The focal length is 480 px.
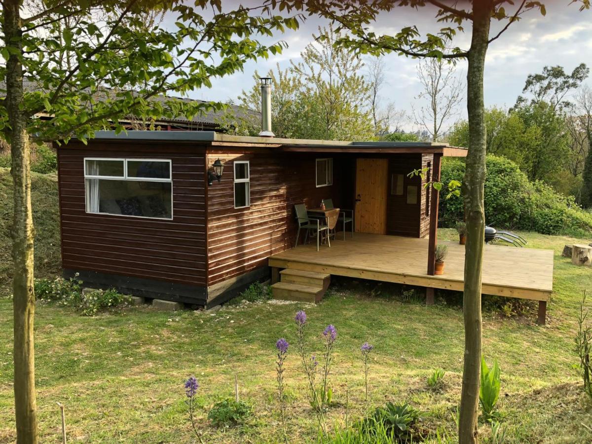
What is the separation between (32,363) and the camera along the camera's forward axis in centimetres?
274

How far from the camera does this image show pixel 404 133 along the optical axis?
28797 millimetres

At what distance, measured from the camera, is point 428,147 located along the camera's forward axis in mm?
8094

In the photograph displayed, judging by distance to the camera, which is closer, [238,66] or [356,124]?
[238,66]

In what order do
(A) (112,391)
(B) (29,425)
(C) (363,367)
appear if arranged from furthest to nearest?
(C) (363,367) > (A) (112,391) > (B) (29,425)

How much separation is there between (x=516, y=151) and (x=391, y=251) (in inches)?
646

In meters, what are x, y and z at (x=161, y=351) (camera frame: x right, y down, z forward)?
(-1.71, 1.64, 6.06)

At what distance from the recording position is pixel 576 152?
105 ft

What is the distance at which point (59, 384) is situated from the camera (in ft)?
15.9

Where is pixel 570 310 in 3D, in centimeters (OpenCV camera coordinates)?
(458, 148, 797)

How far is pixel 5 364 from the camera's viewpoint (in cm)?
529

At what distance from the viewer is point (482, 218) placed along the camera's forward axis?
7.25 feet

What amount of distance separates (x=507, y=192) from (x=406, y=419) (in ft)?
49.5

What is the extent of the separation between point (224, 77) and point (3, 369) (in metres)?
4.13

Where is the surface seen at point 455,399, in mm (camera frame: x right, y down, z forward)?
(1208, 1346, 3611)

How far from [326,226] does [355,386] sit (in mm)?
6172

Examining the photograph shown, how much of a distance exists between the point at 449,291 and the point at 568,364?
2.94 meters

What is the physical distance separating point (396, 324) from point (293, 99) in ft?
54.5

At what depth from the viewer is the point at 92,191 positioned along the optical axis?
8.61 meters

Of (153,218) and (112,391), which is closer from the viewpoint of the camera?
(112,391)

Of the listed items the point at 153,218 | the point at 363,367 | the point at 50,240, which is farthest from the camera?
the point at 50,240

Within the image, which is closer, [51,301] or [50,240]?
[51,301]

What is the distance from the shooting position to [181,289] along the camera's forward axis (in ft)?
26.1
